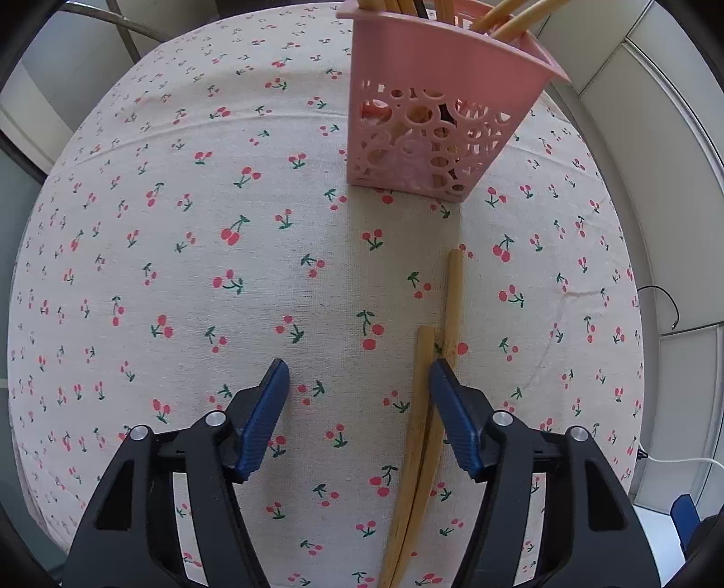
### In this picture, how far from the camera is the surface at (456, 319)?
About 135 mm.

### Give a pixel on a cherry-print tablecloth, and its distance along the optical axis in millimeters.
(181, 271), 130 mm

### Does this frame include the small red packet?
No.

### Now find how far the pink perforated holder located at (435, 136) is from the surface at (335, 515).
About 187 mm.

